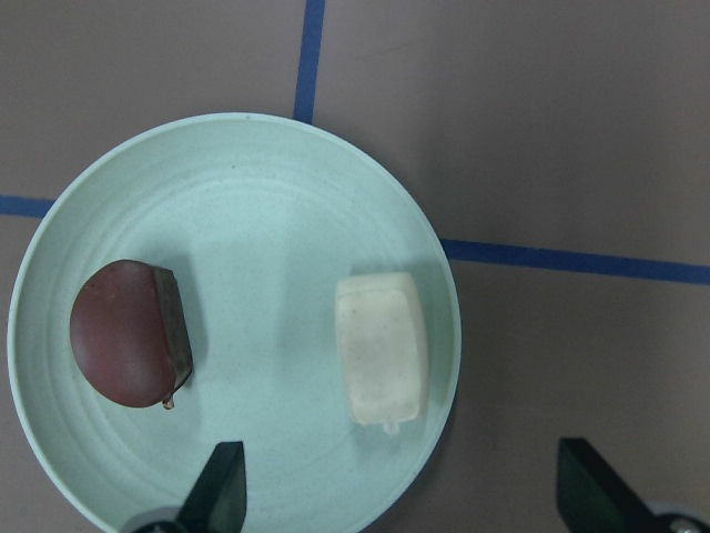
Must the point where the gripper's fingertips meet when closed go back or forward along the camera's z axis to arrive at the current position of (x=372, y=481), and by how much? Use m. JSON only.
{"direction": "forward", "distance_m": 0.073}

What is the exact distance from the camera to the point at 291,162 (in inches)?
9.57

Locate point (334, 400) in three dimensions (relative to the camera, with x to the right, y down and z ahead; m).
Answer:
(-0.012, 0.065, 0.246)

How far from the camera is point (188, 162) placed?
24.0 centimetres

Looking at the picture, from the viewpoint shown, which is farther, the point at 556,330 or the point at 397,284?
the point at 556,330

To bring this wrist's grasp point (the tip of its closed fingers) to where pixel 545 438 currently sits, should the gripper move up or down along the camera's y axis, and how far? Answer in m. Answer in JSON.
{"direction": "down", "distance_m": 0.026}

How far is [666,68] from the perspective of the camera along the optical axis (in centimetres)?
26.6

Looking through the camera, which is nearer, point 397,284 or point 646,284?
point 397,284

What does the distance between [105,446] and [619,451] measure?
0.805ft

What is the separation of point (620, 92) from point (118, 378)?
275 millimetres

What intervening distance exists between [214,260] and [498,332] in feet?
0.471

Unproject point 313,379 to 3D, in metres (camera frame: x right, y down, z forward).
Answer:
(-0.022, 0.055, 0.247)

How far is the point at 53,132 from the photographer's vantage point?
0.253 metres

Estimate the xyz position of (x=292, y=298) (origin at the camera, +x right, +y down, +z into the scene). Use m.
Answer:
(-0.033, 0.016, 0.249)

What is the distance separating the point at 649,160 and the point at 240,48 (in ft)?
0.710

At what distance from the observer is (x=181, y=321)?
23.8cm

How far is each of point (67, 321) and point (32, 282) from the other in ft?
0.077

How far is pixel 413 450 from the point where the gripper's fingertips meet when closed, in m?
0.076

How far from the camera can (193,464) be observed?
0.790 ft

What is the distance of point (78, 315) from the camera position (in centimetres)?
20.9

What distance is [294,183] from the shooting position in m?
0.248

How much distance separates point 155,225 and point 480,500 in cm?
20.5

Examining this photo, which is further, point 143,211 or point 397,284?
point 143,211

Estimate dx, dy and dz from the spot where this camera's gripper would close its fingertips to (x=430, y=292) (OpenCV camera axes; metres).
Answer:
(0.021, -0.046, 0.077)

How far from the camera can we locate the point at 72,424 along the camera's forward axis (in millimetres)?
232
